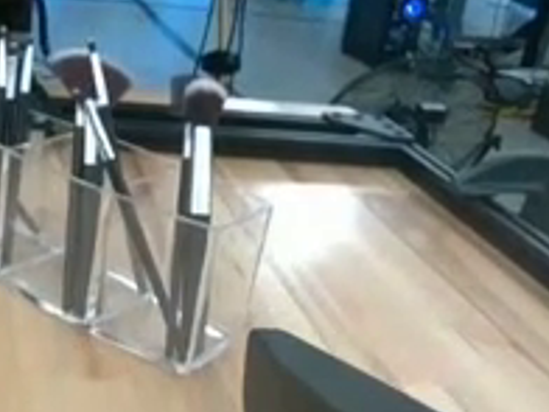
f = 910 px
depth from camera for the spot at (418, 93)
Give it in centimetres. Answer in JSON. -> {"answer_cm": 317.8}
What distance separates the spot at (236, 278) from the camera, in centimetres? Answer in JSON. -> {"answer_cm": 55.8}
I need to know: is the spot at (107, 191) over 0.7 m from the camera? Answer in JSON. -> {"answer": false}
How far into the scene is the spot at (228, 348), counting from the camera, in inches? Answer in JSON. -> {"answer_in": 18.9}
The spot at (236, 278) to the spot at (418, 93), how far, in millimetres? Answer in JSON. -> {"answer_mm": 2691}
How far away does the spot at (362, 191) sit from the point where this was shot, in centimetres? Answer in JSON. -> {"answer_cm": 75.3}
